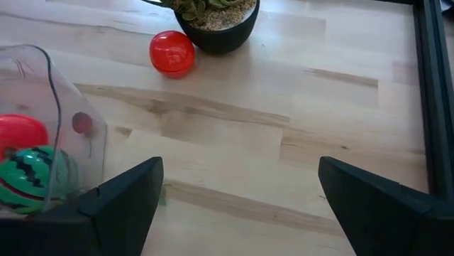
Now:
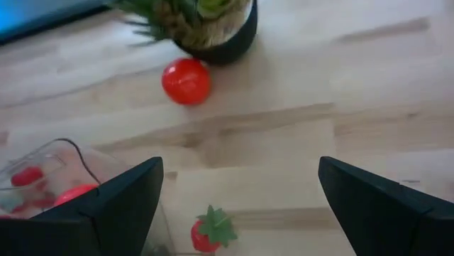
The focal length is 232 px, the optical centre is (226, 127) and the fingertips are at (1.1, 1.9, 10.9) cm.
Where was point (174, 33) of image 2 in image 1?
[179, 5]
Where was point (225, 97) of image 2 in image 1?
[202, 81]
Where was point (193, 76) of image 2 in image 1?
[181, 51]
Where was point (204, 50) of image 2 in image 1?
[199, 30]
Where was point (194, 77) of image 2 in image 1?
[181, 52]
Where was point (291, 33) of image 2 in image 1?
[276, 50]
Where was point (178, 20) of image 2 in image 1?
out of view
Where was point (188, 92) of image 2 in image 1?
[171, 63]
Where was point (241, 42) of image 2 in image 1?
[233, 38]
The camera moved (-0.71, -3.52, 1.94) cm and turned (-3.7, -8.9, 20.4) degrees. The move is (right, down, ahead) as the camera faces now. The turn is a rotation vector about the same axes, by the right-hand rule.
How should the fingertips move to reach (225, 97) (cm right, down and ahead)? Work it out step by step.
In image 1: (202, 81)
Lens distortion: small
Without the rotation = (202, 81) rotated by (3.7, 8.9, -20.4) degrees = (220, 71)
Parallax in y = 71 - 97 = -26 px
Pixels from centre = 71 - 127 = -56 px
Depth = (focal length · move down - pixels from centre · move ahead) / parallax = (232 · (-3.52) - (-56) · 1.94) / (-26) = (-816.64 - (-108.64)) / (-26) = -708 / (-26) = 27.2 cm
Right of the camera = (x - centre x) · depth / focal length = (225 - 226) · 27.2 / 232 = -0.1 cm
Down from the camera = (y - centre y) · depth / focal length = (97 - 127) · 27.2 / 232 = -3.5 cm
From the fingertips = (right, down, depth) - fingertips = (-0.1, -3.5, 27.2) - (1.1, 1.9, 10.9) = (-1.2, -5.4, 16.3) cm
If I closed now, would that point be between the fingertips? no
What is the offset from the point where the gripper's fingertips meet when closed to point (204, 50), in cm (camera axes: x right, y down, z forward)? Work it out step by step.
In image 1: (199, 30)
Lens distortion: small
Without the rotation = (199, 30) rotated by (3.7, 8.9, -20.4) degrees = (199, 24)
Parallax in y = 24 - 50 = -26 px
Pixels from centre = 24 - 127 = -103 px
Depth = (focal length · move down - pixels from centre · move ahead) / parallax = (232 · (-3.52) - (-103) · 1.94) / (-26) = (-816.64 - (-199.82)) / (-26) = -616.82 / (-26) = 23.7 cm
Right of the camera = (x - centre x) · depth / focal length = (204 - 226) · 23.7 / 232 = -2.2 cm
Down from the camera = (y - centre y) · depth / focal length = (50 - 127) · 23.7 / 232 = -7.9 cm
From the fingertips = (right, down, depth) - fingertips = (-2.2, -7.9, 23.7) - (1.1, 1.9, 10.9) = (-3.3, -9.8, 12.8) cm
If I closed now, would that point be between the fingertips? no
